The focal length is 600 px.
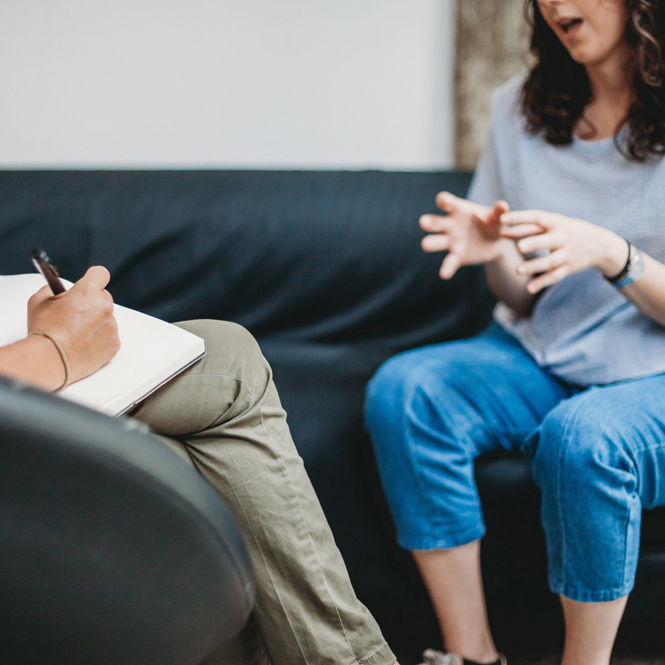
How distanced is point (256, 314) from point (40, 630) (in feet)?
2.89

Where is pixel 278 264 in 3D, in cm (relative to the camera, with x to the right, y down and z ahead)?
(-12, -15, 130)

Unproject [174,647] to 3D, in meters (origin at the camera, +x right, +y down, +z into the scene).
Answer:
(-0.13, 0.25, 0.48)

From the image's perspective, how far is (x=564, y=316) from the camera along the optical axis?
1.01 meters

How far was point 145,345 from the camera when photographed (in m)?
0.66

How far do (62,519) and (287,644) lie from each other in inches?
13.1

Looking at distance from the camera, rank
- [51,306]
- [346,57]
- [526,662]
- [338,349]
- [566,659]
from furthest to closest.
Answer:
[346,57] > [338,349] > [526,662] > [566,659] > [51,306]

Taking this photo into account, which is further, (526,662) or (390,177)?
(390,177)

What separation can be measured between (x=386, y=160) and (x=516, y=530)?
115cm

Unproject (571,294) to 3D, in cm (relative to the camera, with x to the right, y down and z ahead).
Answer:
(40, -6, 102)

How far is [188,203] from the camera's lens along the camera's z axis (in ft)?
4.20

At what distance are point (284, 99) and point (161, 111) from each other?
0.33 m

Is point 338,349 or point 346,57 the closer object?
point 338,349

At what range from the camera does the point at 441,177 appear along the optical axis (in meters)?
1.36

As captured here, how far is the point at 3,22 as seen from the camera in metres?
1.38

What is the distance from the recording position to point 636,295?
0.88 meters

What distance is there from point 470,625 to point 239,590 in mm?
518

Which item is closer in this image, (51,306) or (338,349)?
(51,306)

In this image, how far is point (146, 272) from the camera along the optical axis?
1.27 meters

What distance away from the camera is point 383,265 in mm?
1303

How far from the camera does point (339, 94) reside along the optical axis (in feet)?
5.42

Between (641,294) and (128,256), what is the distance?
95cm

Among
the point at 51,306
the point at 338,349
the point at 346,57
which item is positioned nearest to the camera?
the point at 51,306
